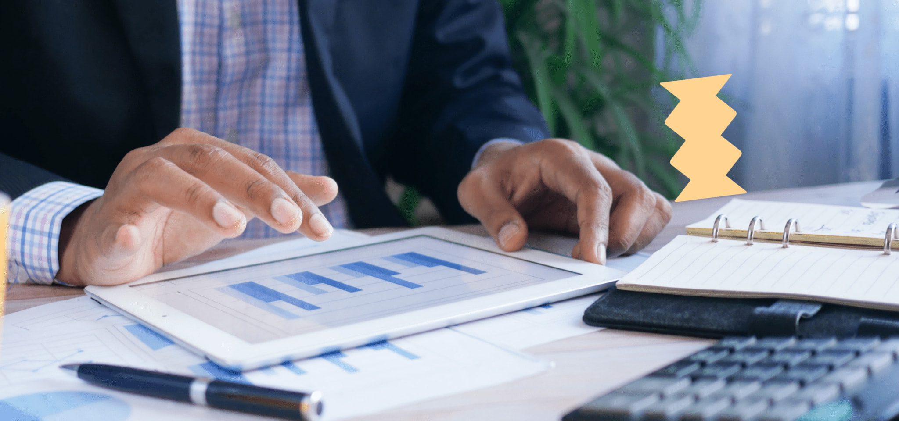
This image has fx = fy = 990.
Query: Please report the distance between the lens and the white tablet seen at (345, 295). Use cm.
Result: 49.4
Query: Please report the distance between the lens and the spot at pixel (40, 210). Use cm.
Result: 58.2
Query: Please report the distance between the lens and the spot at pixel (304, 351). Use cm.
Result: 42.1
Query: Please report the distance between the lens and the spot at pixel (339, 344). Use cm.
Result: 42.8
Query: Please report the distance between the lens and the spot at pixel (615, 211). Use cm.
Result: 58.9
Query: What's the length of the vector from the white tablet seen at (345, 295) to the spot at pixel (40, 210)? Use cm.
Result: 21.2
